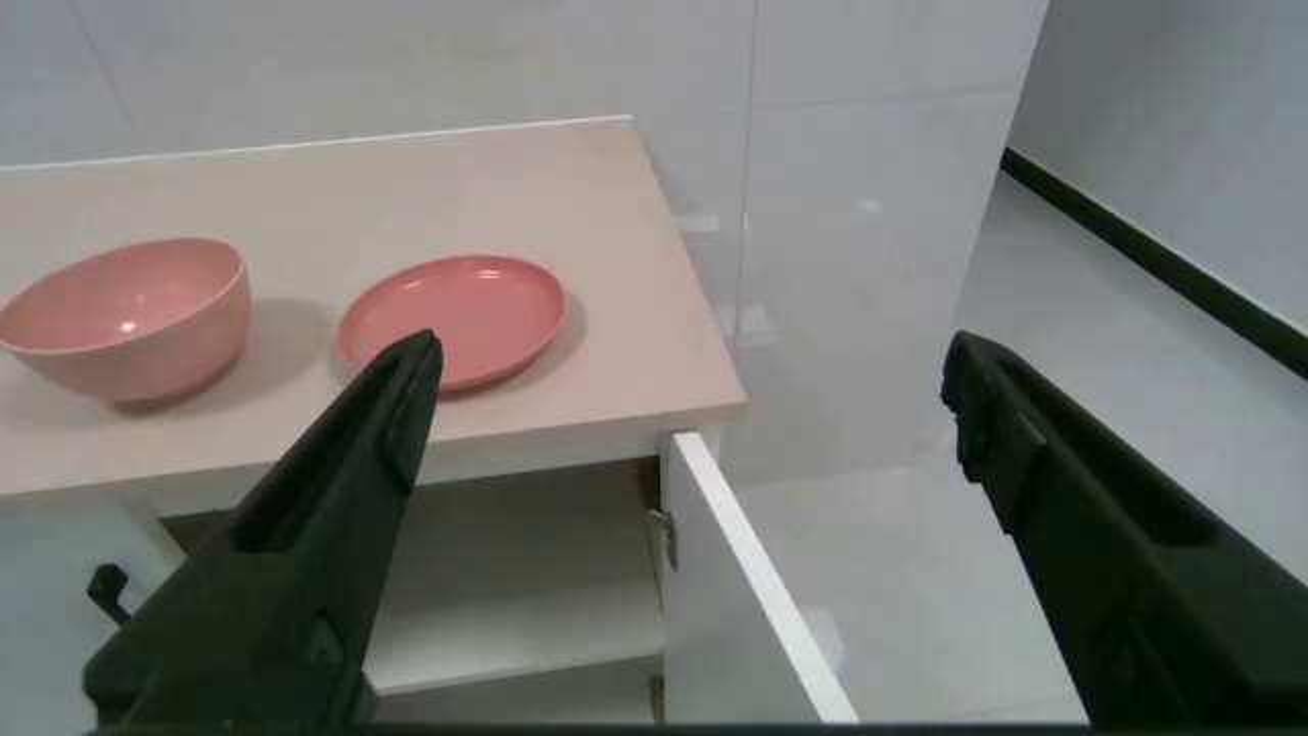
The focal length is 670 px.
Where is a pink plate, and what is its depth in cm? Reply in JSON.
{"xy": [452, 319], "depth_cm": 53.0}
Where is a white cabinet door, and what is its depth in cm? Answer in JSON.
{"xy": [746, 593], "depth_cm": 37.7}
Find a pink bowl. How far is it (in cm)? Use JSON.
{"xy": [125, 317], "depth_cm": 50.1}
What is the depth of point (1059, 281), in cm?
172.2
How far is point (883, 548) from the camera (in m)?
1.19
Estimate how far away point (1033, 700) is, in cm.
100.3
